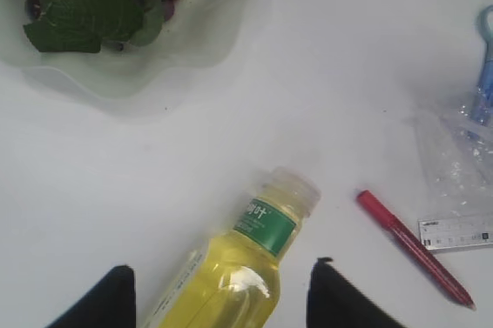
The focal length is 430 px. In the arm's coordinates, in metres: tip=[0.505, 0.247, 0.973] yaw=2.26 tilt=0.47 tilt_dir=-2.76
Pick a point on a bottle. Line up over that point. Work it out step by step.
Bottle: at (205, 322)
Where the gripper would land: (176, 244)
Gap right in the picture ≈ 0.017 m
Gap up in the picture ≈ -0.046 m
Picture right, in the arm's axes = (cos(yaw), sin(yaw)) = (cos(2.26), sin(2.26)) = (-0.636, 0.772)
Picture up, in the arm's axes = (-sin(yaw), cos(yaw)) = (-0.772, -0.636)
Move = gap right × picture right + gap up × picture up = 0.017 × (-0.636, 0.772) + (-0.046) × (-0.772, -0.636) = (0.025, 0.042) m
Goal = tip + move = (0.505, 0.247) + (0.025, 0.042) = (0.530, 0.289) m
Distance to move = √(0.025² + 0.042²) = 0.049 m
Already lined up (within 0.02 m)? 0.049 ≥ 0.02, so no
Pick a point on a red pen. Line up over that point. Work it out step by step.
Red pen: at (407, 240)
Where the gripper would land: (176, 244)
Gap right in the picture ≈ 0.185 m
Gap up in the picture ≈ 0.004 m
Picture right, in the arm's axes = (cos(yaw), sin(yaw)) = (cos(2.26), sin(2.26)) = (-0.636, 0.772)
Picture up, in the arm's axes = (-sin(yaw), cos(yaw)) = (-0.772, -0.636)
Move = gap right × picture right + gap up × picture up = 0.185 × (-0.636, 0.772) + 0.004 × (-0.772, -0.636) = (-0.121, 0.140) m
Goal = tip + move = (0.505, 0.247) + (-0.121, 0.140) = (0.384, 0.387) m
Distance to move = √((-0.121)² + 0.140²) = 0.185 m
Already lined up (within 0.02 m)? 0.185 ≥ 0.02, so no
